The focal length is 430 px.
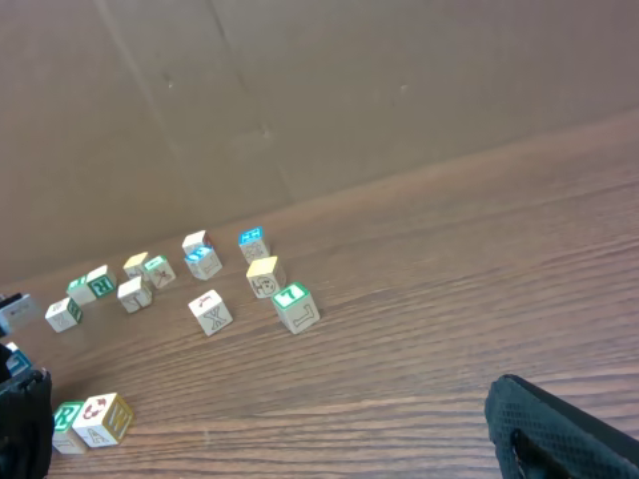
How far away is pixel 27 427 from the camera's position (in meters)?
0.08

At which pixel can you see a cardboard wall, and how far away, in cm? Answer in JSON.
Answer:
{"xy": [325, 92], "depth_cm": 56.0}

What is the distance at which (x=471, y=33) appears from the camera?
0.51 m

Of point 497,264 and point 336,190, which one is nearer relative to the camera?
point 497,264

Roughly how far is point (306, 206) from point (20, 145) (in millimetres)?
468

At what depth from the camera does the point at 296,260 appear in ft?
1.66

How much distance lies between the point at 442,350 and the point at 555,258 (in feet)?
0.43

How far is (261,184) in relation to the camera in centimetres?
63.6

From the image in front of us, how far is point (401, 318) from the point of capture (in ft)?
1.20

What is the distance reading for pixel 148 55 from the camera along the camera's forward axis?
0.55m

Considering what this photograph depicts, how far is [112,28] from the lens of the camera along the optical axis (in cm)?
53.9

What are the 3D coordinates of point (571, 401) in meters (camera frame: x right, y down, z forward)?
(0.147, 0.095, 0.264)

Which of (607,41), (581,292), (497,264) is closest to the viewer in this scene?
(581,292)

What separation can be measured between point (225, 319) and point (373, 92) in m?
0.34

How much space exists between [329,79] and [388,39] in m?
0.08

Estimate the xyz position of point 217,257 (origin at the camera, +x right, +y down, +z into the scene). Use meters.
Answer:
(-0.139, 0.024, 0.579)

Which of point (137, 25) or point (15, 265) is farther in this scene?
point (15, 265)

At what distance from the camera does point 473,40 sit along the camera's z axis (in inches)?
20.32
